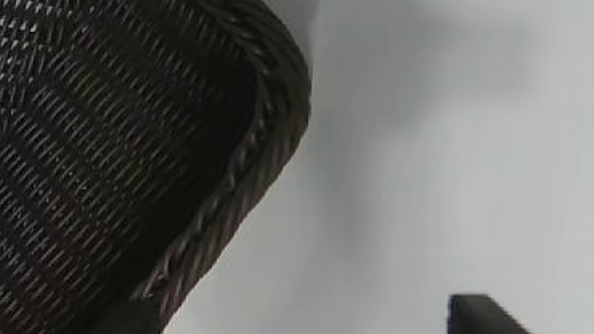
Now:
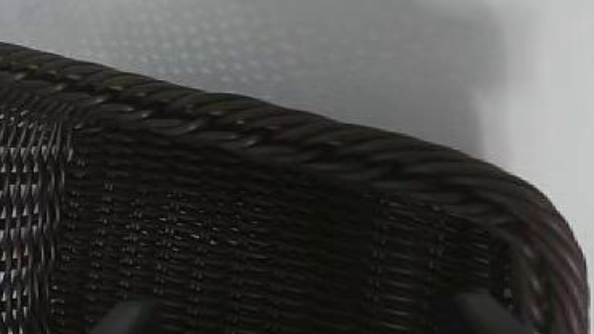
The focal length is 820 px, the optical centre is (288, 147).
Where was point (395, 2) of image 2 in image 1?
[402, 14]
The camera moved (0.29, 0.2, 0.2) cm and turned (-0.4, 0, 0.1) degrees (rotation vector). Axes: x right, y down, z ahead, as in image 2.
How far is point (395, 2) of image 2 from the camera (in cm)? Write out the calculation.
In image 1: (402, 14)
Lens distortion: small
Without the rotation = (402, 14) rotated by (0.4, 0, -0.1) degrees = (402, 8)
Shift in x = 402 - 395 = 7 px, too small to triangulate
Depth ~ 33.9 cm
